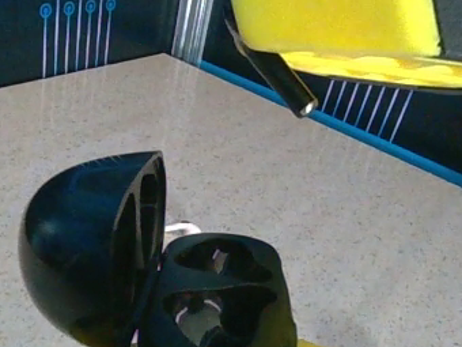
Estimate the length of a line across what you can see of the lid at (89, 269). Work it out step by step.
Real size ≈ 2.4 cm
Endpoints: (85, 343), (95, 161)
Apparent size = sqrt((95 - 85)^2 + (343 - 161)^2) = 182 px
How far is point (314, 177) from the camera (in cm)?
59.6
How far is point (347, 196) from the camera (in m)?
0.573
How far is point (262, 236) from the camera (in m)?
0.480
